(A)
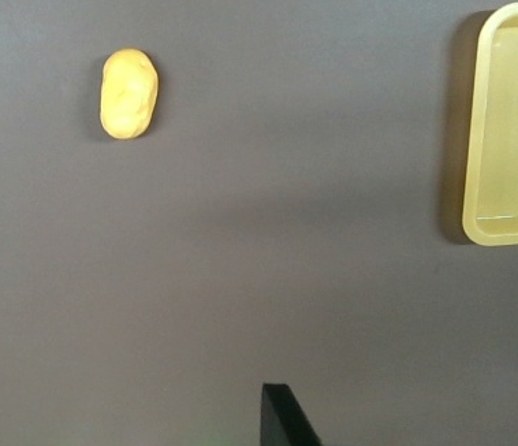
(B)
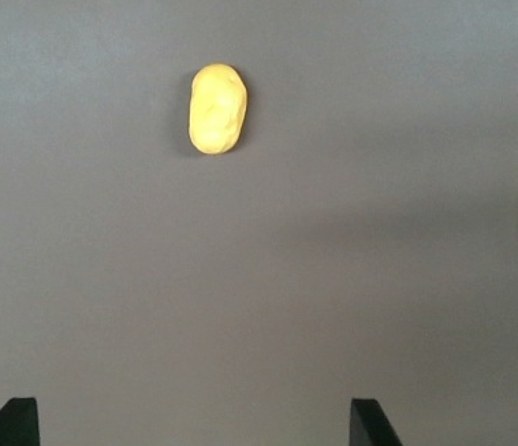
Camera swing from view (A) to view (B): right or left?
Left.
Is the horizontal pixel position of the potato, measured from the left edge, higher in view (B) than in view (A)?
Yes.
